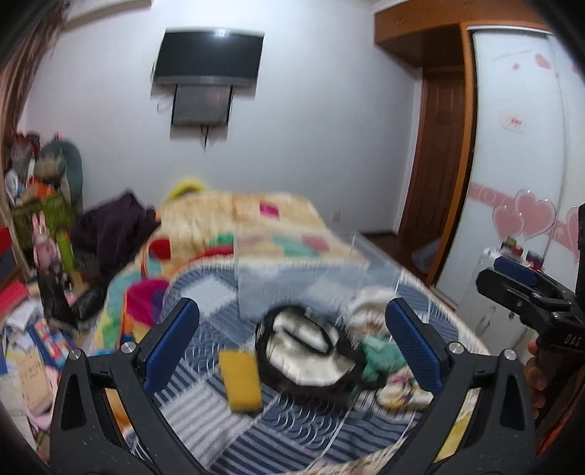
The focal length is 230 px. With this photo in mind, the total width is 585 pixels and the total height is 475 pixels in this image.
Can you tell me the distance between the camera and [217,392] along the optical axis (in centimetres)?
18.1

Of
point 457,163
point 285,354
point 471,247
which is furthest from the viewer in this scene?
point 457,163

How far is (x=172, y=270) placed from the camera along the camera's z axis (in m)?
0.551

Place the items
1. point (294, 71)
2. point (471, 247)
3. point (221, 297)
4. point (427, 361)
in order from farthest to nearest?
point (294, 71), point (471, 247), point (221, 297), point (427, 361)

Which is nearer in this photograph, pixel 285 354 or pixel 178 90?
pixel 285 354

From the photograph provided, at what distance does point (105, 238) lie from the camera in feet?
1.829

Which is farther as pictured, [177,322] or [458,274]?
[458,274]

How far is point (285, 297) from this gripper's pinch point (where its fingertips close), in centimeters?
16.9

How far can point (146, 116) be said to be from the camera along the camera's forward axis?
1.118 m

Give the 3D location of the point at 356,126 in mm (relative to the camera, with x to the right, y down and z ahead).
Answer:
(555, -960, 1747)

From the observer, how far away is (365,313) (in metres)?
0.284

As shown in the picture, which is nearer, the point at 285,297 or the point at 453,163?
the point at 285,297

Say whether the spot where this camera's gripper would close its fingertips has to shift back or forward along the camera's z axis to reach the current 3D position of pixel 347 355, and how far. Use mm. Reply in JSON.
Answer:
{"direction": "forward", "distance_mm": 46}

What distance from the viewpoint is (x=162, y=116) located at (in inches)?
46.15

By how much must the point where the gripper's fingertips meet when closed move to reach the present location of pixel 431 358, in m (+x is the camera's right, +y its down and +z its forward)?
(0.053, 0.012, -0.066)

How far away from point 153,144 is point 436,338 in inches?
65.87

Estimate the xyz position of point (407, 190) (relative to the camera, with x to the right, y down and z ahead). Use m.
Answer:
(1.249, -0.503, 2.183)

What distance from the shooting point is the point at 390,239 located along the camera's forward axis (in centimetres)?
238.6

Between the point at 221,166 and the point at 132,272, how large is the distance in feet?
3.705

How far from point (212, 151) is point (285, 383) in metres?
1.543

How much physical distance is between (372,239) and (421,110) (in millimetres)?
1537

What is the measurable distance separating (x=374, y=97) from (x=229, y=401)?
7.352 ft

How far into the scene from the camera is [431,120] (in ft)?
5.672

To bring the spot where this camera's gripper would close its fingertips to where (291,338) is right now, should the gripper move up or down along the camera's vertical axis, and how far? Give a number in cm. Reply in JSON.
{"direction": "down", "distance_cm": 6.6}

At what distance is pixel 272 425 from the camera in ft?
0.505

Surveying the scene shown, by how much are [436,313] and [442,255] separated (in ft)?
3.733

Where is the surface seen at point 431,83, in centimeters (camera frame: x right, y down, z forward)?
(143.6, -158.3, 159.3)
